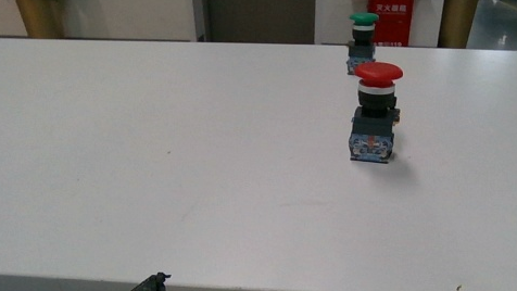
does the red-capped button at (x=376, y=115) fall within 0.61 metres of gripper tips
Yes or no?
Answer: Yes.
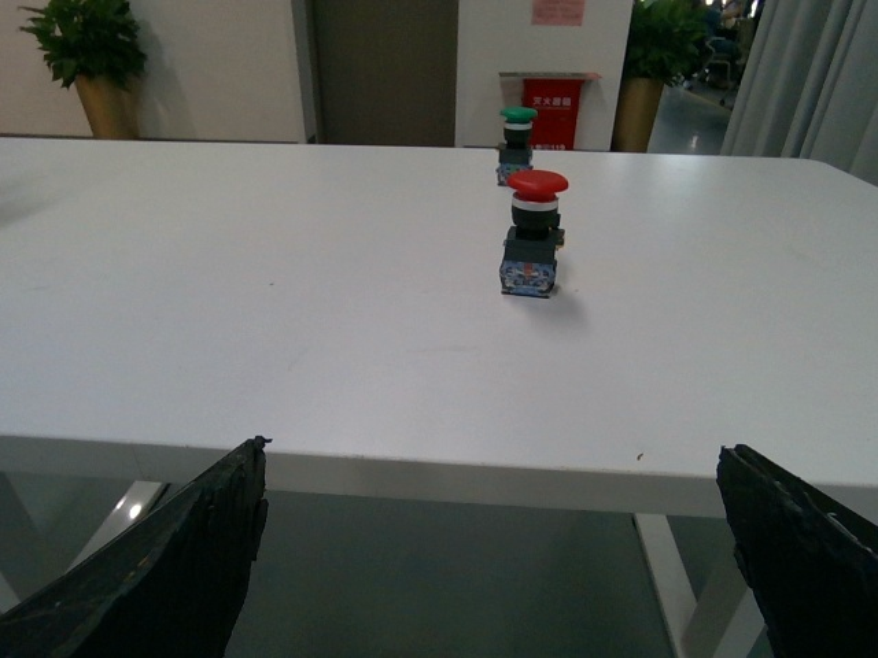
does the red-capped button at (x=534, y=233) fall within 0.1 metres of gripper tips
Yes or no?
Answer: No.
